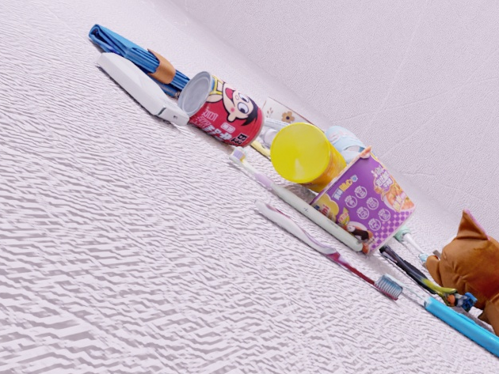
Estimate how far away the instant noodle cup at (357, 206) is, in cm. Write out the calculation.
Edge pixels: (312, 205), (371, 147)
Real size across the line of sight ≈ 10.1 cm
Size in the image = √((371 − 312)² + (205 − 147)²) = 83 px
Focal length ≈ 730 px
Distance = focal length × real size ÷ size in the image = 730 × 10.1 ÷ 83 = 88.8 cm
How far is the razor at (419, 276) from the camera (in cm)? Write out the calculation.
Edge pixels: (380, 252), (473, 307)
Real size across the line of sight ≈ 13.9 cm
Size in the image = √((473 − 380)² + (307 − 252)²) = 108 px
Distance = focal length × real size ÷ size in the image = 730 × 13.9 ÷ 108 = 94.0 cm
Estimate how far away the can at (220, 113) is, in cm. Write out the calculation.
Edge pixels: (183, 88), (258, 134)
Real size across the line of sight ≈ 11.1 cm
Size in the image = √((258 − 183)² + (134 − 88)²) = 88 px
Distance = focal length × real size ÷ size in the image = 730 × 11.1 ÷ 88 = 92.1 cm
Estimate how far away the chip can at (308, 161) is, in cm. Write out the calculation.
Edge pixels: (279, 130), (329, 182)
Real size across the line of sight ≈ 9.4 cm
Size in the image = √((329 − 279)² + (182 − 130)²) = 72 px
Distance = focal length × real size ÷ size in the image = 730 × 9.4 ÷ 72 = 95.3 cm
